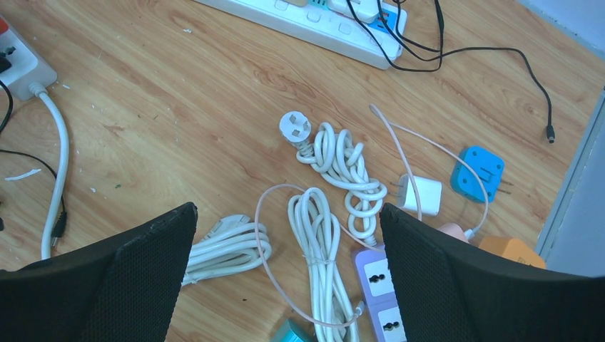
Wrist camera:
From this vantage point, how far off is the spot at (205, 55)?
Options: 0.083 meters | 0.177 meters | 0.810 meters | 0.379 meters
0.379 meters

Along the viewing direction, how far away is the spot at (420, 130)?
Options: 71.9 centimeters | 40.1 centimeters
40.1 centimeters

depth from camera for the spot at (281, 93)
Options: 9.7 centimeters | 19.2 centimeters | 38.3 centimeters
38.3 centimeters

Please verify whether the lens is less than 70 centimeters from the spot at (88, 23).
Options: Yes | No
Yes

